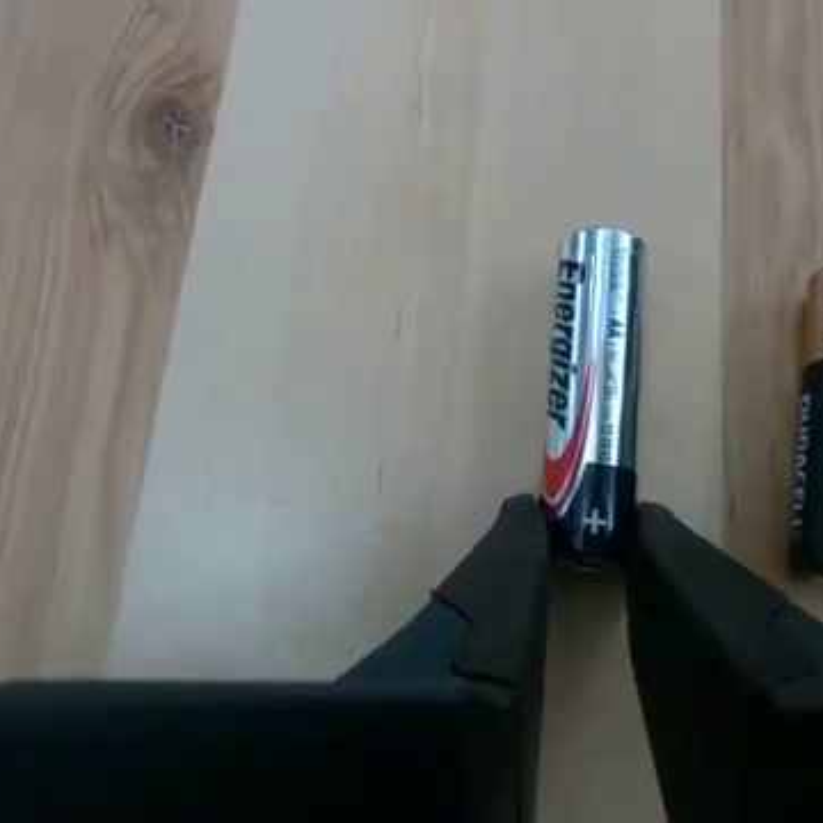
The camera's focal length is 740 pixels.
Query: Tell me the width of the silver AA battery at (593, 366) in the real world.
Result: 1.3 centimetres or so.
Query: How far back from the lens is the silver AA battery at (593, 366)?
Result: Depth: 10.4 centimetres.
